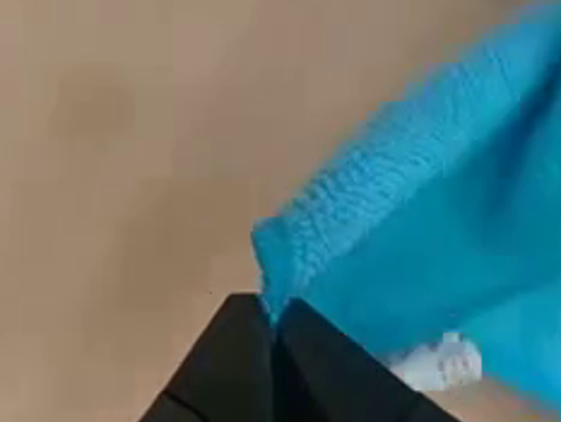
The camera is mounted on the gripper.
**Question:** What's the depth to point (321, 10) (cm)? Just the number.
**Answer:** 24.3

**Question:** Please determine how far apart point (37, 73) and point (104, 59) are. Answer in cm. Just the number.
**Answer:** 2.1

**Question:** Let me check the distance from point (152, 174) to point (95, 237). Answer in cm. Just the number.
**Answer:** 2.6

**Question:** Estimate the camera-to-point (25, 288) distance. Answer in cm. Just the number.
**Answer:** 22.9

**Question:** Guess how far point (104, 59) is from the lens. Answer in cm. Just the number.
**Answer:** 23.2

